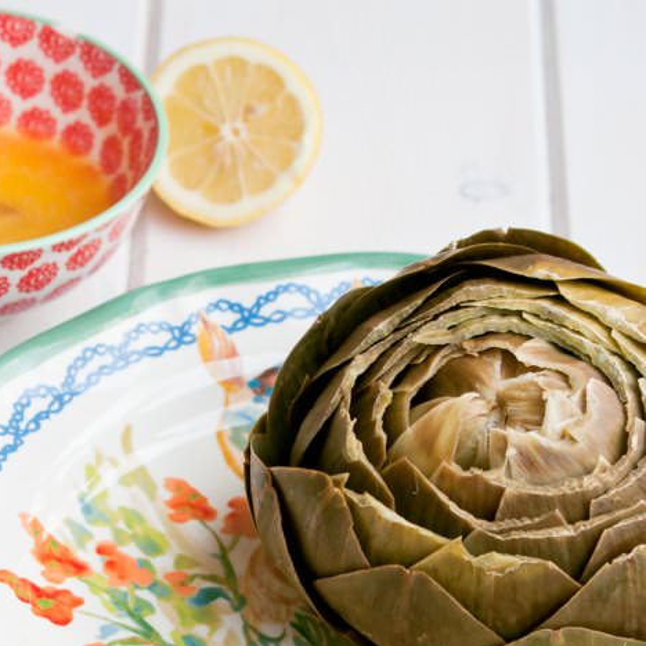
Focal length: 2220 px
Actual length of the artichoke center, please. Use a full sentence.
The estimate for the length of the artichoke center is 5.1cm.
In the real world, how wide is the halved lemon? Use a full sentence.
To fit around the halved lemon, the fingers should spread 6.2cm.
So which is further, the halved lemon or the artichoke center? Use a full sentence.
Between the halved lemon and the artichoke center, the more distant from the lens is the halved lemon.
